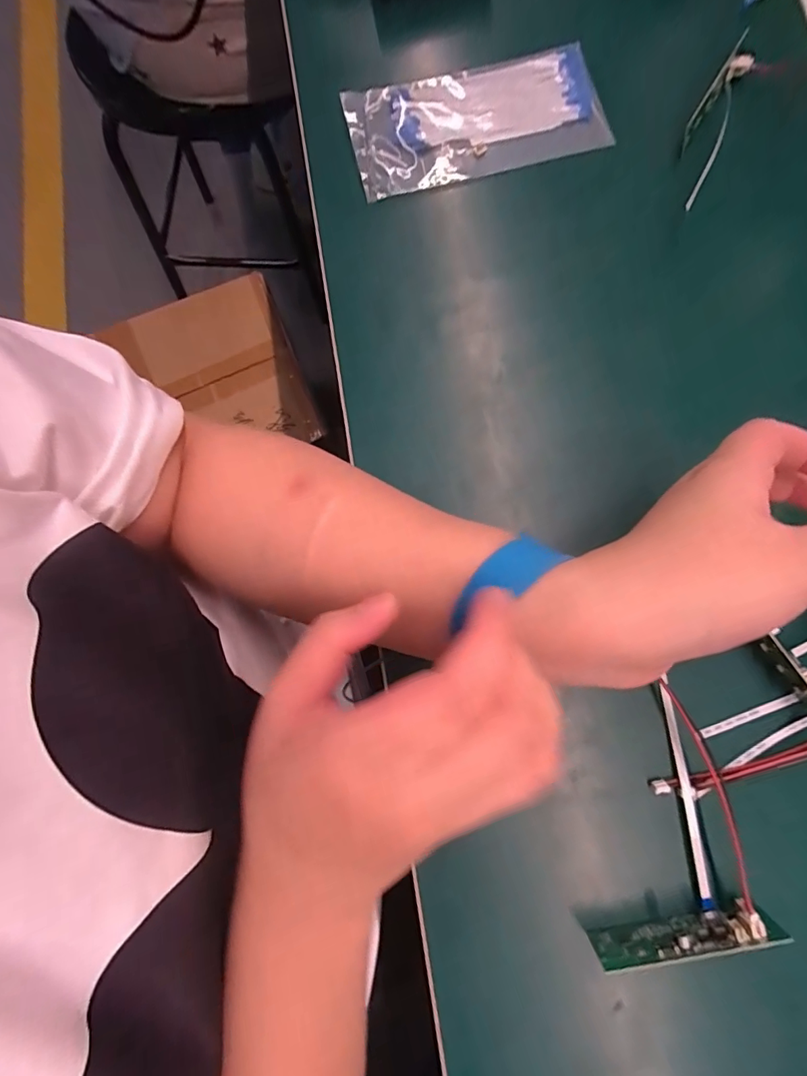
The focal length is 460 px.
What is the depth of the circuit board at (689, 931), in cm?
21.5
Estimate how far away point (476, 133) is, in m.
0.287
